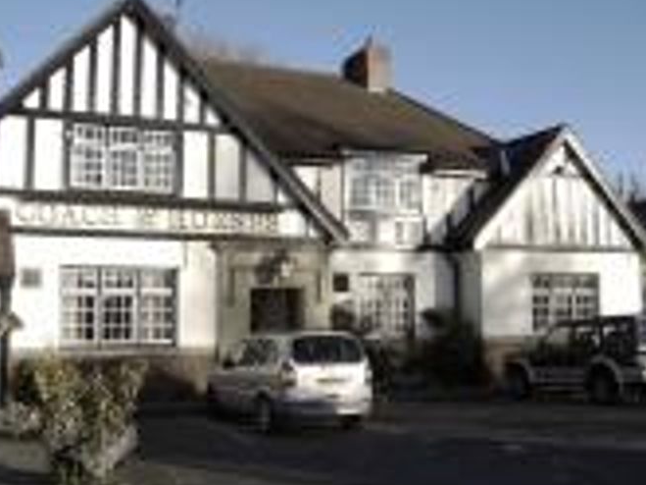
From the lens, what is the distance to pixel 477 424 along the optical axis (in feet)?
71.4

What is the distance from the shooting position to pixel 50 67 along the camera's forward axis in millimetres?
25621

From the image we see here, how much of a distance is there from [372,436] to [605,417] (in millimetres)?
4922

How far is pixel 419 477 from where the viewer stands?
1518 cm

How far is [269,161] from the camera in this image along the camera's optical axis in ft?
90.2

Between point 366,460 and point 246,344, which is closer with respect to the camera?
point 366,460

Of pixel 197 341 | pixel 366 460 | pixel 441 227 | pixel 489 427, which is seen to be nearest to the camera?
pixel 366 460

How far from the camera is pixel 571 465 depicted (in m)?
15.9

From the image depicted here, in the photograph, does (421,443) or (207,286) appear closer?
(421,443)

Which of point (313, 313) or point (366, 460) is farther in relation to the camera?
point (313, 313)

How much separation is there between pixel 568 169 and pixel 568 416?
10.6 meters

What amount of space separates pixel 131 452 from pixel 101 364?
8.29m

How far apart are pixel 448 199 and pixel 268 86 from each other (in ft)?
20.1

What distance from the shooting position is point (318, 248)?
28195mm

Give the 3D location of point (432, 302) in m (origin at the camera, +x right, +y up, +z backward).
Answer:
(2.71, -1.49, -31.28)

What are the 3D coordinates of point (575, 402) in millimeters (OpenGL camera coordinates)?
(5430, -3420, -27097)

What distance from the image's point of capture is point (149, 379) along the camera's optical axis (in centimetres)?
2630

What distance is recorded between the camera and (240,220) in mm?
27375

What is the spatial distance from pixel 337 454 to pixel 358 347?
12.2 feet

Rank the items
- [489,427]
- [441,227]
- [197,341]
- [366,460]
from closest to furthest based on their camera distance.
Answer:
[366,460] → [489,427] → [197,341] → [441,227]

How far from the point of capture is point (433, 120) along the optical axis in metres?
35.6

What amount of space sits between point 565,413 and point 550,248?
8.64 m

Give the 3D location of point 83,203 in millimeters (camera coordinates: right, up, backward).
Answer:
(-4832, 782, -25735)
